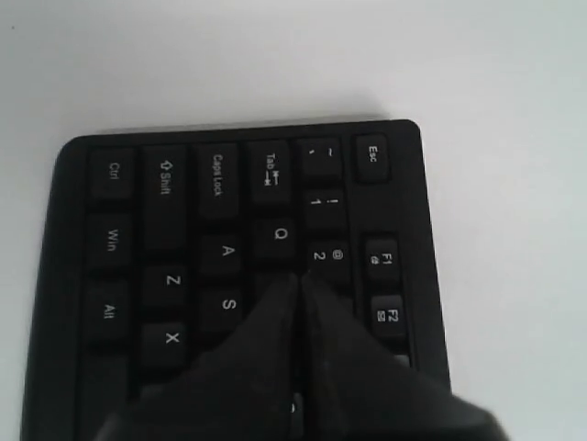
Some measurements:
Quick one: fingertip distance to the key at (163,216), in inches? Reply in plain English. Right now, the key at (163,216) is 2.6 inches from the gripper tips.
